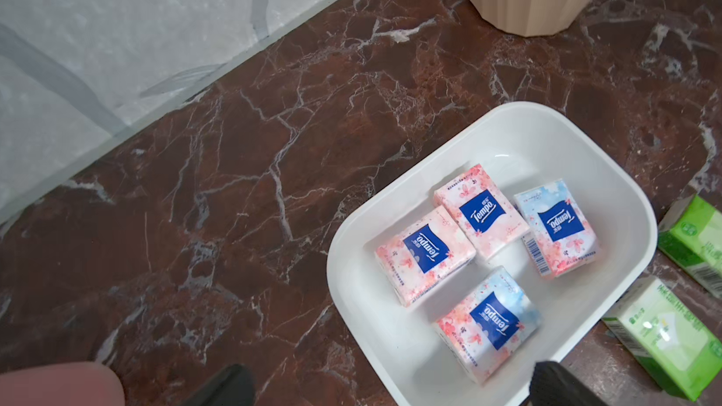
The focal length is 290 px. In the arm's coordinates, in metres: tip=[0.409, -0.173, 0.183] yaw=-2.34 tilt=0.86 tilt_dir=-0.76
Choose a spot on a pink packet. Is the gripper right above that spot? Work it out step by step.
Pink packet: pixel (432, 248)
Spot straight below the gripper: (393, 355)
Gap right in the image: about 0.035 m
Gap up in the image: about 0.079 m
Image right, in the arm's axes = (cos(yaw), sin(yaw)) = (cos(-2.34), sin(-2.34)) = (-0.696, -0.718)
Image up, in the arm's axes = (-sin(yaw), cos(yaw)) = (0.718, -0.696)
Move = gap right * image right + gap up * image up = 0.035 * (-0.696, -0.718) + 0.079 * (0.718, -0.696) = (0.032, -0.080) m
Target = tip + move = (0.409, -0.173) + (0.032, -0.080) = (0.441, -0.253) m
Length of the move = sqrt(0.032^2 + (-0.080)^2) = 0.086 m
Lined up (within 0.02 m)? 0.086 >= 0.02, so no
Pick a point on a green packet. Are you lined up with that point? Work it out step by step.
Green packet: pixel (671, 342)
Spot straight below the gripper: (393, 355)
Gap right in the image: about 0.221 m
Gap up in the image: about 0.009 m
Image right, in the arm's axes = (cos(yaw), sin(yaw)) = (cos(-2.34), sin(-2.34)) = (-0.696, -0.718)
Image up, in the arm's axes = (-sin(yaw), cos(yaw)) = (0.718, -0.696)
Move = gap right * image right + gap up * image up = 0.221 * (-0.696, -0.718) + 0.009 * (0.718, -0.696) = (-0.147, -0.165) m
Target = tip + move = (0.409, -0.173) + (-0.147, -0.165) = (0.262, -0.338) m
Length of the move = sqrt((-0.147)^2 + (-0.165)^2) = 0.221 m
Lined up (within 0.02 m)? 0.221 >= 0.02, so no
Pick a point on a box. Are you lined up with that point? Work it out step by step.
Box: pixel (560, 240)
Spot straight below the gripper: (393, 355)
Gap right in the image: about 0.146 m
Gap up in the image: about 0.086 m
Image right, in the arm's axes = (cos(yaw), sin(yaw)) = (cos(-2.34), sin(-2.34)) = (-0.696, -0.718)
Image up, in the arm's axes = (-sin(yaw), cos(yaw)) = (0.718, -0.696)
Move = gap right * image right + gap up * image up = 0.146 * (-0.696, -0.718) + 0.086 * (0.718, -0.696) = (-0.040, -0.165) m
Target = tip + move = (0.409, -0.173) + (-0.040, -0.165) = (0.369, -0.338) m
Length of the move = sqrt((-0.040)^2 + (-0.165)^2) = 0.170 m
Lined up (within 0.02 m)? 0.170 >= 0.02, so no
